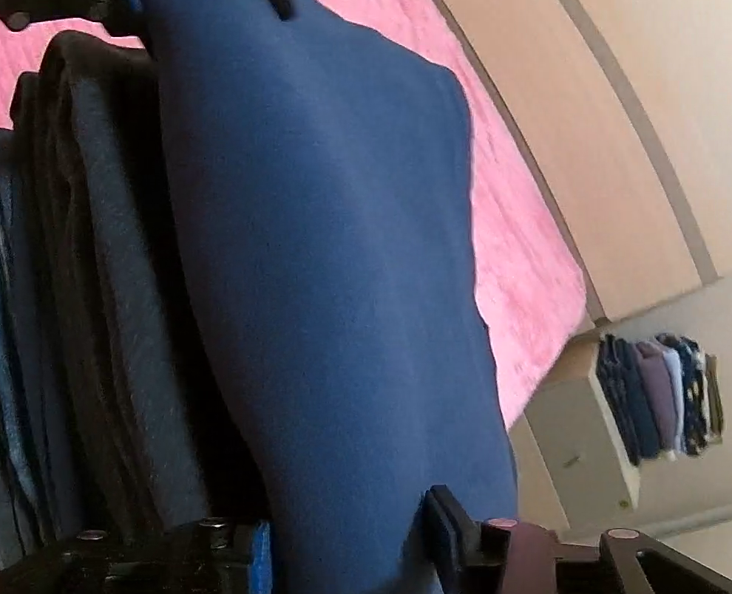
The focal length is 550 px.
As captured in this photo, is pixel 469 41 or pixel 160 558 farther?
pixel 469 41

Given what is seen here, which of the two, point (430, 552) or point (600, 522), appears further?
point (600, 522)

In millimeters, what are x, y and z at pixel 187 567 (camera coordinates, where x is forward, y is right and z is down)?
(75, -28, 41)

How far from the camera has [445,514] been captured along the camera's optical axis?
0.358 feet

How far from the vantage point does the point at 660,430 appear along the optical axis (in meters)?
1.092

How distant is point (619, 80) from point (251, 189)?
4.386 feet

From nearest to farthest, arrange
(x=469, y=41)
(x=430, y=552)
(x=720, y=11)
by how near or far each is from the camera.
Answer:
1. (x=430, y=552)
2. (x=720, y=11)
3. (x=469, y=41)

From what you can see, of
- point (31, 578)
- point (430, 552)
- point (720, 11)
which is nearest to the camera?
point (31, 578)

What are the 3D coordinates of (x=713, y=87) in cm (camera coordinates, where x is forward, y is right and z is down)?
(105.6, 80.2, -51.7)

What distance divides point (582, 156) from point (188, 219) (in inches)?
52.68

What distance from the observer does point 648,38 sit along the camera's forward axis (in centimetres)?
110.7

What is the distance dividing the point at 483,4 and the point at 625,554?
1.506 m

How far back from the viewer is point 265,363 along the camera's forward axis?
113 mm

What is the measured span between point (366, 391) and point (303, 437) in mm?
16

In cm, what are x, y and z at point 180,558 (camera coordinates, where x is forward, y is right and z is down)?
(7.8, -3.0, 4.1)

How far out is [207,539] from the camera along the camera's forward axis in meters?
0.087

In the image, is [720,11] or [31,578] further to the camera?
[720,11]

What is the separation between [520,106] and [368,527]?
1400mm

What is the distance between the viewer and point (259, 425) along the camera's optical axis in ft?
0.367

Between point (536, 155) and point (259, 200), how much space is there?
4.422 feet

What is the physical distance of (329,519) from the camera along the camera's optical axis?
107 mm

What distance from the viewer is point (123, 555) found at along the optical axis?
78mm

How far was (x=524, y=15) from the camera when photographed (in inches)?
49.95
